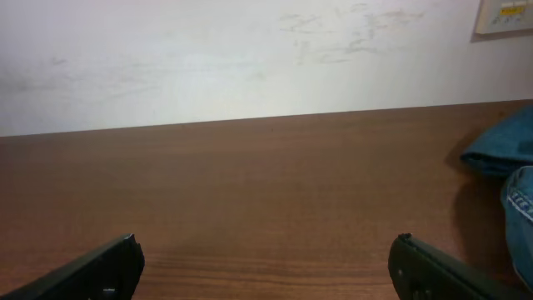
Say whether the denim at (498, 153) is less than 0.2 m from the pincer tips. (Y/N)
N
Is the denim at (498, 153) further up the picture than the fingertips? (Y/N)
Y
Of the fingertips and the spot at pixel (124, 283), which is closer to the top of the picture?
the fingertips
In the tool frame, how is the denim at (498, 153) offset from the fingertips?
0.287 m to the right, 0.071 m down, 0.228 m forward
